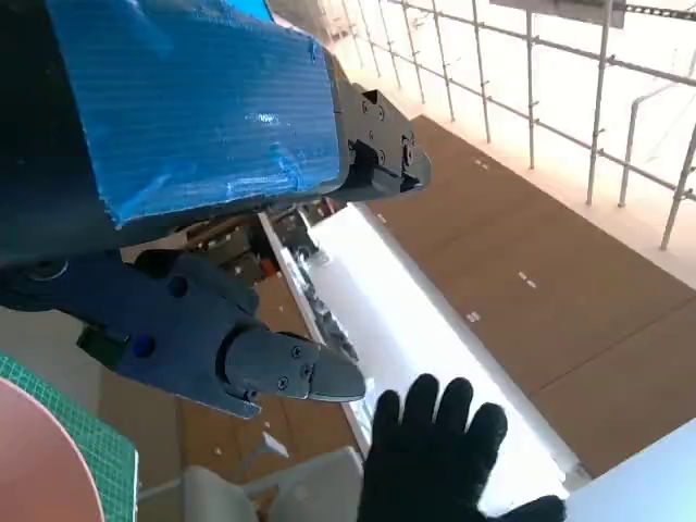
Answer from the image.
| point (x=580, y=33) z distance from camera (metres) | 2.7 |
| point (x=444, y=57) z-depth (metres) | 3.9 |
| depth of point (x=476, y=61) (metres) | 3.6 |
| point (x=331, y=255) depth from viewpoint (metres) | 3.3 |
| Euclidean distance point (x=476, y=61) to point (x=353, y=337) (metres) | 2.6 |
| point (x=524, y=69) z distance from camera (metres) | 3.2 |
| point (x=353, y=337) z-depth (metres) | 2.7 |
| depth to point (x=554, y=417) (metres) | 1.7 |
